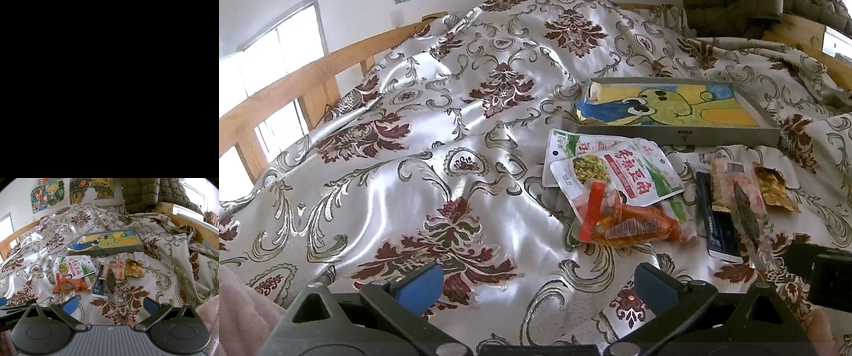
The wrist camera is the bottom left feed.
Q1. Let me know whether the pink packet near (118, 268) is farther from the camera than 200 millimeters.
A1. Yes.

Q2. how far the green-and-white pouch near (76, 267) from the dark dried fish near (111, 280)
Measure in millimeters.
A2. 153

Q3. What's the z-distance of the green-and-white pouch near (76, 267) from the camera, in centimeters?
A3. 37.0

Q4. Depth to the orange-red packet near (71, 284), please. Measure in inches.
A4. 12.0

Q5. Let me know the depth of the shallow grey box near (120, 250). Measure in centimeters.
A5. 43.5

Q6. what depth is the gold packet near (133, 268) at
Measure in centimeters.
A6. 35.5

